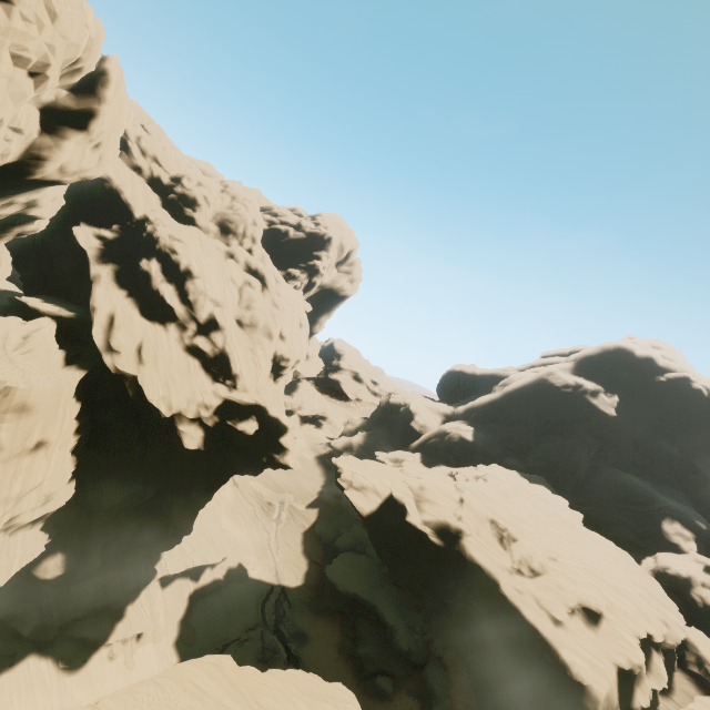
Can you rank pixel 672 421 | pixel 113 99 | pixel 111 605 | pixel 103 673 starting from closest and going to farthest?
pixel 113 99 < pixel 103 673 < pixel 111 605 < pixel 672 421

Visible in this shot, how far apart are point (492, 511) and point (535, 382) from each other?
37356 millimetres

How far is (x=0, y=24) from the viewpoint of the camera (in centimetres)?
1638

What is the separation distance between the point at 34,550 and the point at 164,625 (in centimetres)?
1578

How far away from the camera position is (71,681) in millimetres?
25172

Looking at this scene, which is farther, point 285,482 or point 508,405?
point 508,405

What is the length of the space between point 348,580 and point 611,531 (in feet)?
124

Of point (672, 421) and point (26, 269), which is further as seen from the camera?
point (672, 421)

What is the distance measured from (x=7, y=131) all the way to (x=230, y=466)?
1109 inches

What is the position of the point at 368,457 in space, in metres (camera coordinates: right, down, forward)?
(2.75, 20.34, 70.38)

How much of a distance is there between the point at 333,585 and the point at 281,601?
7.24 m

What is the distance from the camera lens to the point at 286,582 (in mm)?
46469

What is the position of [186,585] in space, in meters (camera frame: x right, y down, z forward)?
(-17.50, 23.97, 36.97)

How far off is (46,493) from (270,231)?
47.0m

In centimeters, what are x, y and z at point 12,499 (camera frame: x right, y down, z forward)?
(-2150, 909, 2230)

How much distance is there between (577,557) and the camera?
37.0 metres

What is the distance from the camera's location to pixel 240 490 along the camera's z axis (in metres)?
57.5

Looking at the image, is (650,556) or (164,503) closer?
(164,503)

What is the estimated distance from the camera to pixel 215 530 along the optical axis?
44.9 meters

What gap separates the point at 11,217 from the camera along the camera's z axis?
2814 cm

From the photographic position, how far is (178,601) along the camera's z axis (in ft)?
117

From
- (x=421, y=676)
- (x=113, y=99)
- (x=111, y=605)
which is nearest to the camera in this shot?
(x=113, y=99)

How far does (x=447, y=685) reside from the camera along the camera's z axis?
32719 mm
